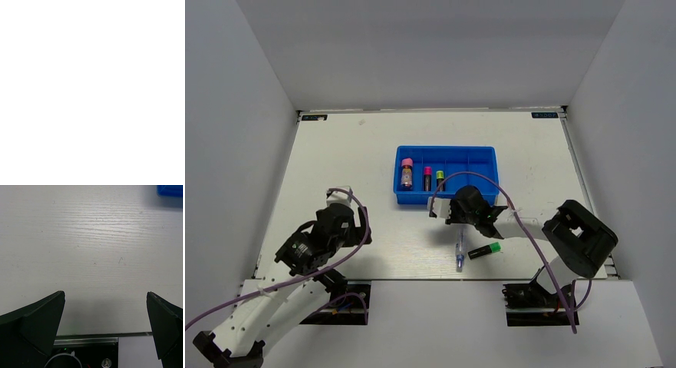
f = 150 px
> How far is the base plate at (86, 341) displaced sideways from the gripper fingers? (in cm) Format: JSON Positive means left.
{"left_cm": 3.9}
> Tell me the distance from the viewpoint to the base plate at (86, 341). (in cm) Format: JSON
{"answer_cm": 28.3}
